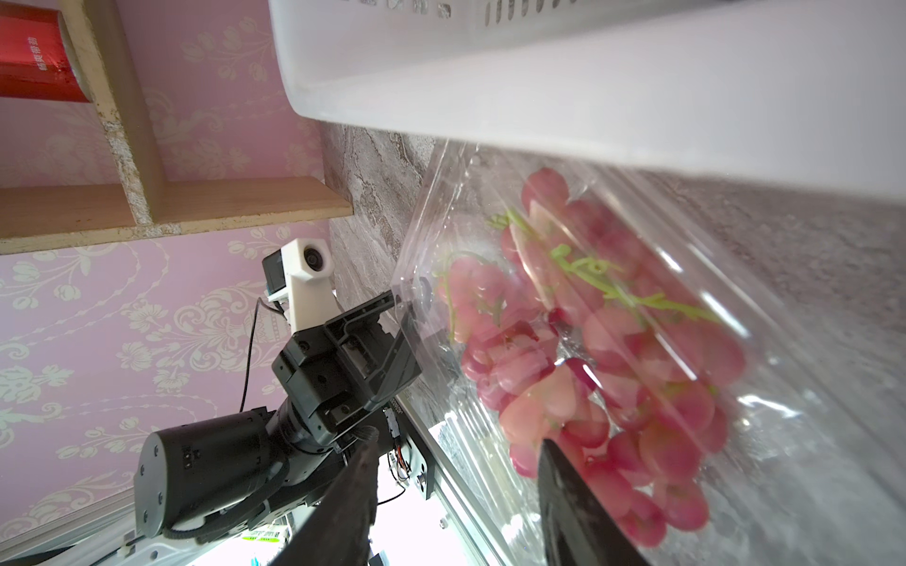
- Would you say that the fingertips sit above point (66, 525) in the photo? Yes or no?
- Yes
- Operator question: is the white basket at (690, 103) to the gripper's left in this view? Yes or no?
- No
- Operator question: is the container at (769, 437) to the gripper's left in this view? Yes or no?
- No
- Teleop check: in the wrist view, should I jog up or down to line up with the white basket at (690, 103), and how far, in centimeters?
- Up: 8.8 cm
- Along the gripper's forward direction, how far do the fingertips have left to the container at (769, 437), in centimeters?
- 1.7 cm
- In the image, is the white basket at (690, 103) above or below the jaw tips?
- Above
